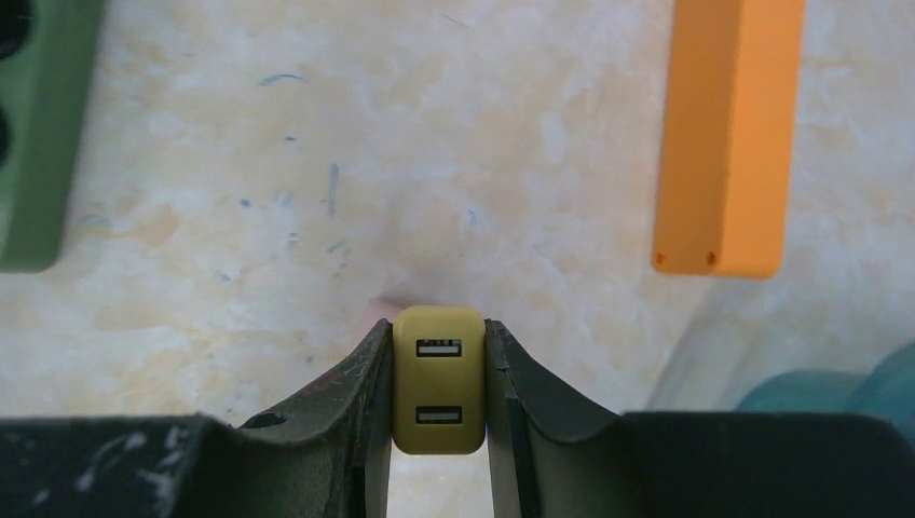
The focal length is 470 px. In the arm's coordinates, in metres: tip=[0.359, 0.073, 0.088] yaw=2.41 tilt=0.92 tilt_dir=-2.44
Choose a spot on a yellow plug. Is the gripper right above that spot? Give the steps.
Yellow plug: pixel (439, 416)
Spot straight below the gripper: (445, 326)
Gap right in the picture ≈ -0.005 m
Gap up in the picture ≈ -0.022 m
Picture right, in the arm's axes = (cos(yaw), sin(yaw)) = (cos(2.41), sin(2.41)) = (-0.744, 0.668)
Picture up, in the arm's axes = (-sin(yaw), cos(yaw)) = (-0.668, -0.744)
Move = gap right × picture right + gap up × picture up = -0.005 × (-0.744, 0.668) + (-0.022) × (-0.668, -0.744) = (0.018, 0.013) m
New position = tip + move = (0.359, 0.073) + (0.018, 0.013) = (0.377, 0.086) m
Length of the move = √(0.018² + 0.013²) = 0.022 m
Lined up (within 0.02 m)? 0.022 ≥ 0.02, so no
